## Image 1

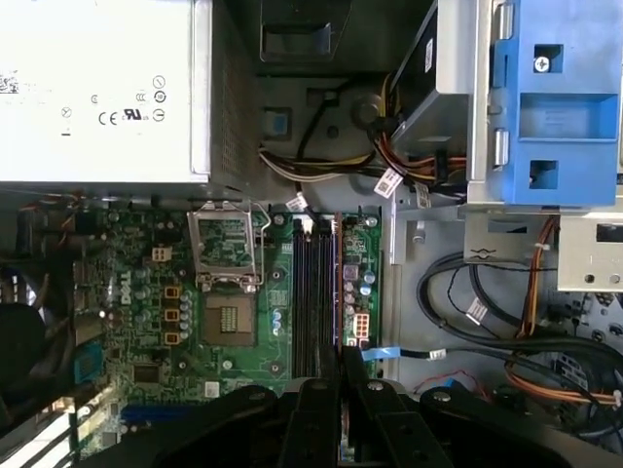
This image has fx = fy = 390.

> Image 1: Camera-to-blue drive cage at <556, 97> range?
14.5 cm
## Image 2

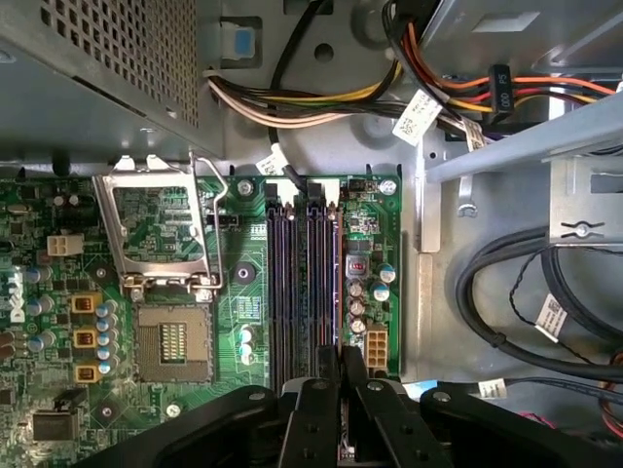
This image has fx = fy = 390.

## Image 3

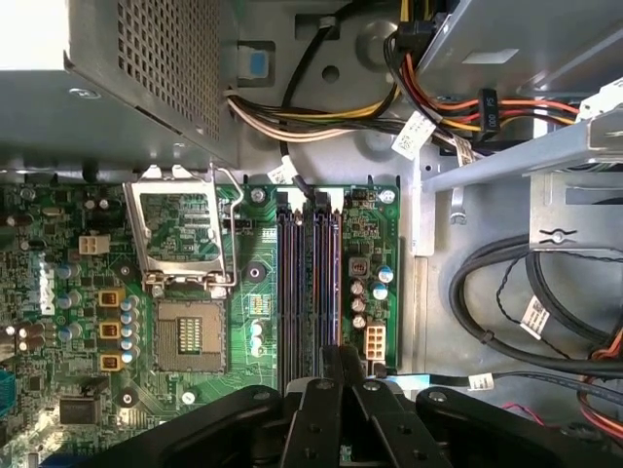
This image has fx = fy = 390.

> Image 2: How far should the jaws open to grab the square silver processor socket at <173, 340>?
4.0 cm
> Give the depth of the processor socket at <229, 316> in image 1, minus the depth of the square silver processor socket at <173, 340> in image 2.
10.5 cm
